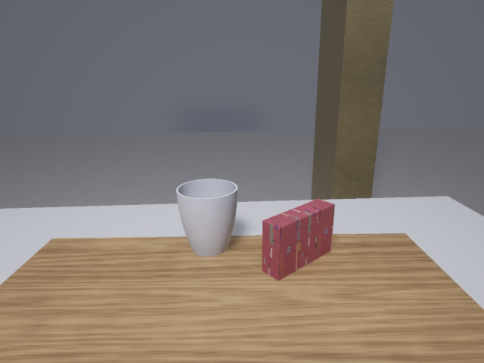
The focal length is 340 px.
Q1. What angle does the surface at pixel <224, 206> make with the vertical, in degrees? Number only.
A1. 3

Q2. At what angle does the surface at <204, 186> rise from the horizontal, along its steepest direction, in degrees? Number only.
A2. 88

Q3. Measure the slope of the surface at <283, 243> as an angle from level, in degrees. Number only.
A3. 90

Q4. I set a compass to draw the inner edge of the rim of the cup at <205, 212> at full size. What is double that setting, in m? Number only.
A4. 0.063

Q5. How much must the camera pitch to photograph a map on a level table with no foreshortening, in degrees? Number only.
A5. 72

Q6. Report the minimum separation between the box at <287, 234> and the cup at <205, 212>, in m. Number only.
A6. 0.044

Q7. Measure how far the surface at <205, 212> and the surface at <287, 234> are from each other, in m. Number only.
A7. 0.086

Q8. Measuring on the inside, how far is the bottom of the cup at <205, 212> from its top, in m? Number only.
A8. 0.070

